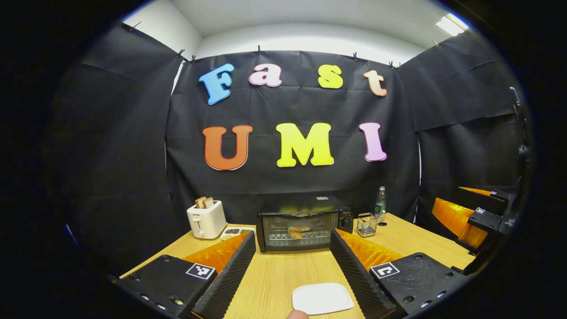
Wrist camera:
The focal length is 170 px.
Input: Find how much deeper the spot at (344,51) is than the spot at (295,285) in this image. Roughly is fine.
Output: about 733mm
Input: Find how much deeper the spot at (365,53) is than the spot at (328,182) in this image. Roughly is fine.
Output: about 140mm
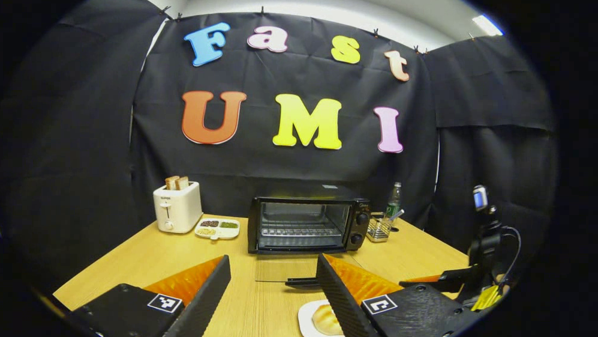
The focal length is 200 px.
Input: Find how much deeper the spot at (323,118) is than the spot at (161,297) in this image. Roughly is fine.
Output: about 849mm
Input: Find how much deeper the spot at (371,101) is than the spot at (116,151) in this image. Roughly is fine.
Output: about 441mm
